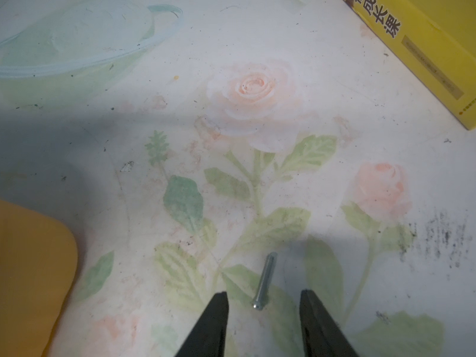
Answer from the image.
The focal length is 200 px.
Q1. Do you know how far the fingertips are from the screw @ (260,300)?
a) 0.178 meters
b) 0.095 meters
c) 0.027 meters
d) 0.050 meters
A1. d)

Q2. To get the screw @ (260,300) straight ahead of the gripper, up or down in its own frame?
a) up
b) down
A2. b)

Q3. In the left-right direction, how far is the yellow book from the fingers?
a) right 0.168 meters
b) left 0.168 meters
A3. a)

